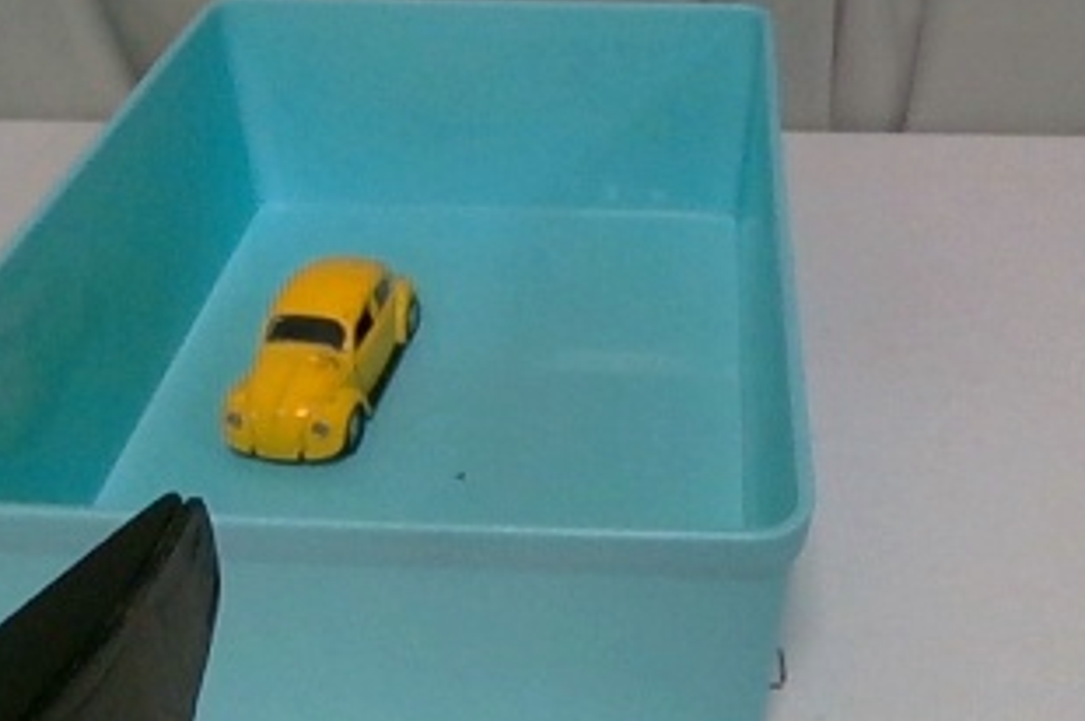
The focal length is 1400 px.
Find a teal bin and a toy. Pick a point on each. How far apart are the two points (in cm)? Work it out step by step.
Teal bin: at (565, 253), depth ≈ 60.1 cm
Toy: at (344, 313), depth ≈ 48.1 cm
Offset across the image ≈ 7.2 cm
Depth offset = 60.1 - 48.1 = 12.0 cm
Distance = sqrt(offset across the image^2 + depth offset^2) = sqrt(7.2^2 + 12.0^2) = 14.0 cm
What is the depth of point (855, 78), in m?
0.651
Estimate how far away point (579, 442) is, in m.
0.493
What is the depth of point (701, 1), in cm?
62.9
